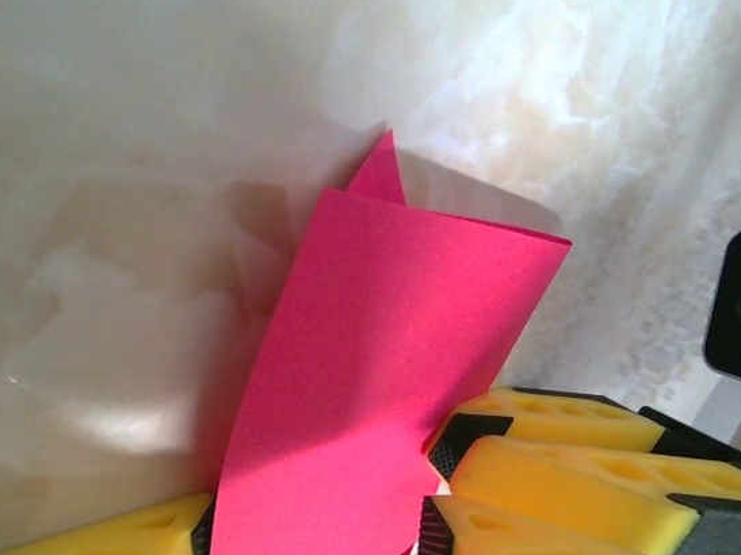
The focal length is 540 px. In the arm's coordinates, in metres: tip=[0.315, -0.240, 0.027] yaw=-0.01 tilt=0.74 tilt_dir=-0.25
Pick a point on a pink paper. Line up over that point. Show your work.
Pink paper: at (369, 401)
Going straight down, the gripper lands at: (293, 489)
Offset right in the picture ≈ 0.018 m
Offset up in the picture ≈ 0.012 m
Picture right, in the arm's axes = (cos(yaw), sin(yaw)) = (cos(-0.01), sin(-0.01)) = (1.000, -0.010)
Picture up, in the arm's axes = (-sin(yaw), cos(yaw)) = (0.010, 1.000)
Move = offset right · picture right + offset up · picture up = 0.018 · (1.000, -0.010) + 0.012 · (0.010, 1.000) = (0.018, 0.012) m
Target = tip + move = (0.315, -0.240) + (0.018, 0.012) = (0.333, -0.228) m
Distance to move = √(0.018² + 0.012²) = 0.022 m
Lined up already (within 0.02 m)? 0.022 ≥ 0.02, so no
